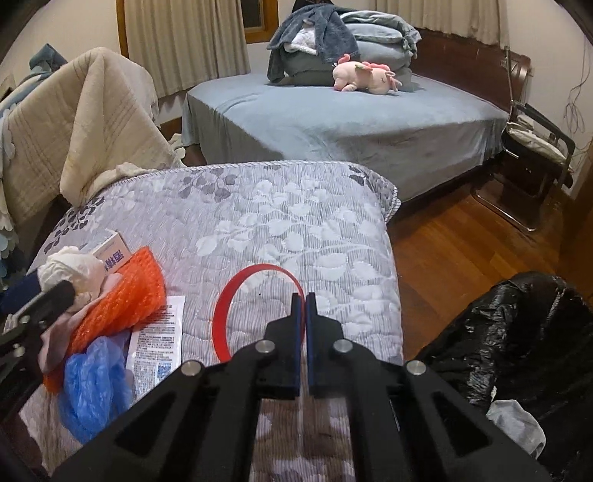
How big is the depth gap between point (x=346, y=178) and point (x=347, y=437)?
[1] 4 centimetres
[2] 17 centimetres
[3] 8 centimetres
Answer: 2
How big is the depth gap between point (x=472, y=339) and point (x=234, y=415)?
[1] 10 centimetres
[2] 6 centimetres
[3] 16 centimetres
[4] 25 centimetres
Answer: 2
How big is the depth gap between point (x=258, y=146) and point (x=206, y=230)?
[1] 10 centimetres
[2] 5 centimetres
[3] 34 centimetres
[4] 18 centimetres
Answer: 3
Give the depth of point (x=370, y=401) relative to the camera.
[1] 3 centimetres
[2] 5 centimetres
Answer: 2
